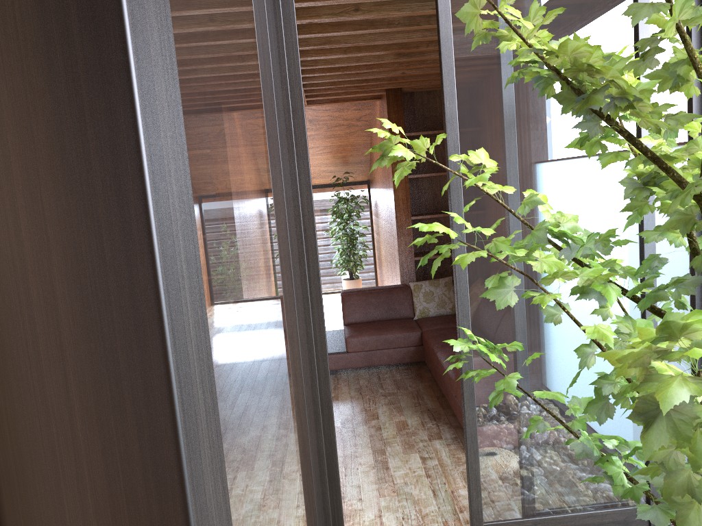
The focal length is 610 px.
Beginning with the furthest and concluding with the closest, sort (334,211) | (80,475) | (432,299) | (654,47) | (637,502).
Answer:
(334,211) > (432,299) > (637,502) > (654,47) > (80,475)

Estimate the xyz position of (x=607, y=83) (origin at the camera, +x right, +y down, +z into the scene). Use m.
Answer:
(0.50, -0.38, 1.24)

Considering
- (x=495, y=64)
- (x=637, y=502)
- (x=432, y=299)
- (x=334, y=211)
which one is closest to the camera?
(x=637, y=502)

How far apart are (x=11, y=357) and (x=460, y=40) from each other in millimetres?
2216

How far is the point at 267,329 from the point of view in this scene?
1.05 metres

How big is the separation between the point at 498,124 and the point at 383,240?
4862mm

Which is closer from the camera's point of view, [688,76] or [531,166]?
[688,76]

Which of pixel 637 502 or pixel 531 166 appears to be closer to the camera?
pixel 637 502

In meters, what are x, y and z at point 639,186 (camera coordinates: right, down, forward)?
(0.72, -0.21, 1.58)

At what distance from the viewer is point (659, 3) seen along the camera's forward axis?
1054 millimetres

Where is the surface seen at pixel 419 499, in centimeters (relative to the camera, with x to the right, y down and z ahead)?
(28, 109, 285)

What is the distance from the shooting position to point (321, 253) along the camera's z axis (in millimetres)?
8613

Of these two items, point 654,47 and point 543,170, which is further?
point 543,170

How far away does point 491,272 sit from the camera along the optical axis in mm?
2295

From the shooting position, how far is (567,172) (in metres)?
2.26

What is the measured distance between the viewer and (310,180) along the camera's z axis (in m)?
2.19

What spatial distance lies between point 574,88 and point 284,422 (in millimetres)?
918

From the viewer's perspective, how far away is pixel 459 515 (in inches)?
106

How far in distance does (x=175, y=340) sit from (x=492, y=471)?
7.90 feet

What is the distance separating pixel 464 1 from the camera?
217cm

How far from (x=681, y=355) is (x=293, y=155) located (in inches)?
64.8

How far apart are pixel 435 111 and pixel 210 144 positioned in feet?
17.9

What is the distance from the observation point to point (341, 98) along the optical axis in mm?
5848
